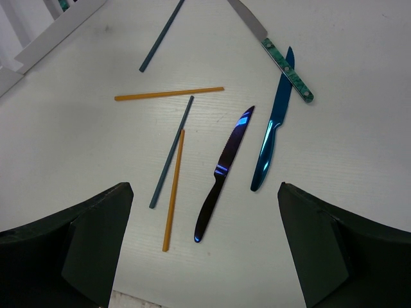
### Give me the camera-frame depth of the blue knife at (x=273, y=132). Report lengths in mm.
Approximately 355mm

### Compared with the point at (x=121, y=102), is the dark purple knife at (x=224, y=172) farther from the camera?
No

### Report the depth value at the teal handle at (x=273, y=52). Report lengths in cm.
Approximately 36.1cm

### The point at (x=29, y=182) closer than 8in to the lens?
No

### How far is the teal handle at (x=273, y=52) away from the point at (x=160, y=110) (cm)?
Approximately 19.2cm

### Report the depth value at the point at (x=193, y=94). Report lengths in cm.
Approximately 39.6cm

